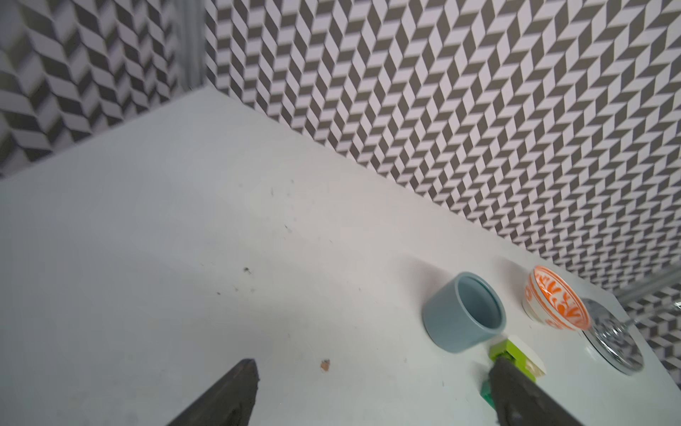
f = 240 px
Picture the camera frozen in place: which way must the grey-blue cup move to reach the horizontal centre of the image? Left.
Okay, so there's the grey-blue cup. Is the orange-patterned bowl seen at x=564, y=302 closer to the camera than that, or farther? Farther.
